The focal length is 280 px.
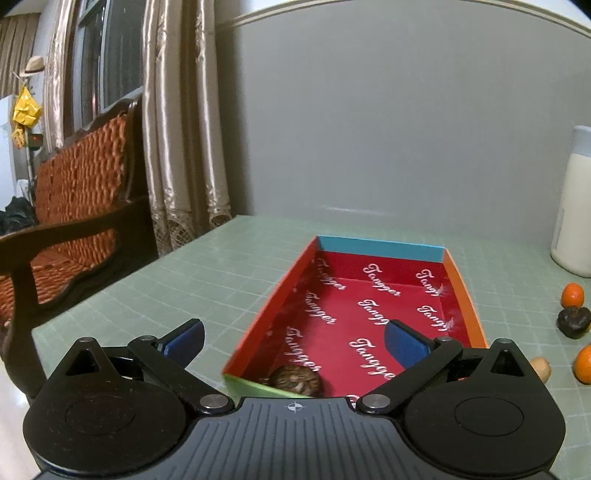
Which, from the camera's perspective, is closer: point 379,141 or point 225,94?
point 379,141

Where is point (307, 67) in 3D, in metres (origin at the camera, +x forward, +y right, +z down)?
(0.530, 0.030, -0.430)

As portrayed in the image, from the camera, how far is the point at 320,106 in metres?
0.557

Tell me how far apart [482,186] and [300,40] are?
0.523 m

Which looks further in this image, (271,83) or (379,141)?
(271,83)

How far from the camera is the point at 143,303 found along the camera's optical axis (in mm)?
321

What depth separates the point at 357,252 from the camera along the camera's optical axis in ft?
1.142

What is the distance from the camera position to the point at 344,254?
35.4 centimetres

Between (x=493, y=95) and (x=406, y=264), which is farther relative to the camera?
(x=493, y=95)

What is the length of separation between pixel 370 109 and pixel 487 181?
0.289m

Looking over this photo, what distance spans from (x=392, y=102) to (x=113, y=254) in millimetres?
826

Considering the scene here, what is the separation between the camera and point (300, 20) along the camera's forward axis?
0.482 metres

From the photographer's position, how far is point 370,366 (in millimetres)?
222

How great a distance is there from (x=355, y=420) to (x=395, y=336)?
0.250 feet

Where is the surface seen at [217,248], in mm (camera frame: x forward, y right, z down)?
(489, -141, -12)

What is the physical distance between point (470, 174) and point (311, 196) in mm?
370

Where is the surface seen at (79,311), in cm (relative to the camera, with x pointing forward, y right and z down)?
(29.5, -30.2, 8.0)

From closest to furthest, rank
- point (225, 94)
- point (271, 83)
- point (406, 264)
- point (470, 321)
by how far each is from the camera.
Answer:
point (470, 321)
point (406, 264)
point (271, 83)
point (225, 94)

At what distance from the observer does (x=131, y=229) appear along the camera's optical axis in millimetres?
698

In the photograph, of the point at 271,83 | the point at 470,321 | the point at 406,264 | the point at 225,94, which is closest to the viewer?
the point at 470,321

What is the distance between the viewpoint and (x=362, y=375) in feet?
0.699

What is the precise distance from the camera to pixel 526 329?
0.228m

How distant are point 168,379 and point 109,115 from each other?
1098 mm
